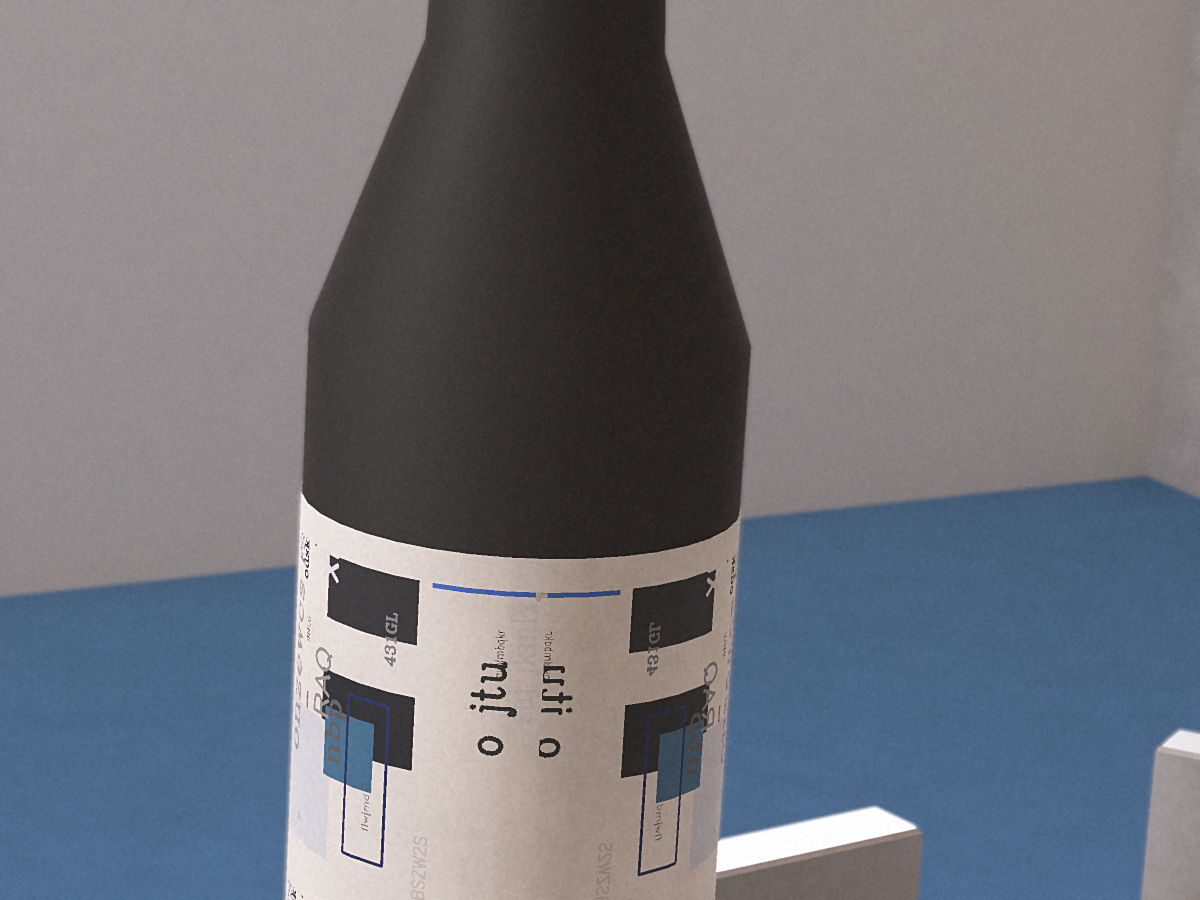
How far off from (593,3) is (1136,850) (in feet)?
10.698

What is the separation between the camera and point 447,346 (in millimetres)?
510

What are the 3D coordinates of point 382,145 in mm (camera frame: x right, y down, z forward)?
(-29, -40, 528)

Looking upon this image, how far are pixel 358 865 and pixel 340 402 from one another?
0.063 m

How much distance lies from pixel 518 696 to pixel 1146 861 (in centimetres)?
33.0

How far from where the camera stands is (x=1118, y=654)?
4.292 meters

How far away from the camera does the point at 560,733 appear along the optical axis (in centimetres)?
52.1

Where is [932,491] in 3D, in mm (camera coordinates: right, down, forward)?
(407, 51, 4866)

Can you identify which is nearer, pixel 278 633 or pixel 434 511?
pixel 434 511

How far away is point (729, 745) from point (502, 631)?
11.239 feet

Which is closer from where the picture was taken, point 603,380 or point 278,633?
point 603,380

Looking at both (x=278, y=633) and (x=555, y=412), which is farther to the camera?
(x=278, y=633)

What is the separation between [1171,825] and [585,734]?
32.0cm

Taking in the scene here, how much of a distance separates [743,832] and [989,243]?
4.331 ft

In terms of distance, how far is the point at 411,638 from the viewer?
0.520 m

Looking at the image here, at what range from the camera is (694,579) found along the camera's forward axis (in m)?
0.527

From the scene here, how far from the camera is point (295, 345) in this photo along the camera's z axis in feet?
14.341

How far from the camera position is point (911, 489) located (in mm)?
4849

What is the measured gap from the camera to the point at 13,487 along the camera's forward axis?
13.920ft

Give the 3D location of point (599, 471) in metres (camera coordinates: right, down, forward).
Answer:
(0.000, 0.003, 0.513)

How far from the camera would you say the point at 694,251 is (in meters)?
0.521
